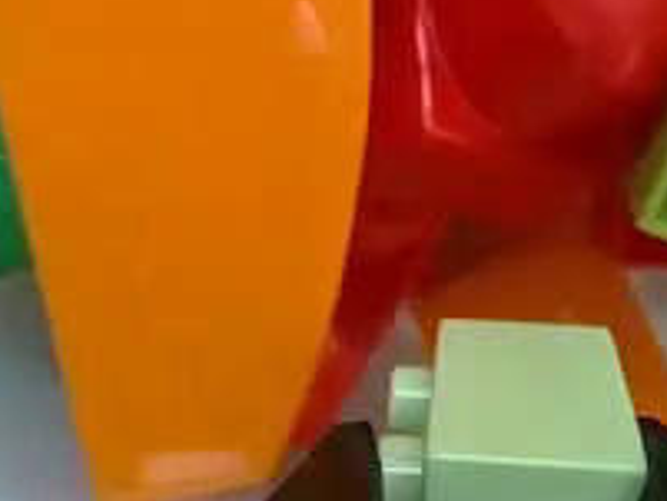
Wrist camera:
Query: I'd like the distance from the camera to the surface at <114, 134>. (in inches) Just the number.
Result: 4.2
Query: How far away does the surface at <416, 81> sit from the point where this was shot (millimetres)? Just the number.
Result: 129
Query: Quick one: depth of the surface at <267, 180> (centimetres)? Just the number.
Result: 11.2
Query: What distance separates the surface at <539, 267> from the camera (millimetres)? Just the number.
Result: 160
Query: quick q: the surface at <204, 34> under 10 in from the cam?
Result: yep
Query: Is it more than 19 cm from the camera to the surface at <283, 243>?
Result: nope
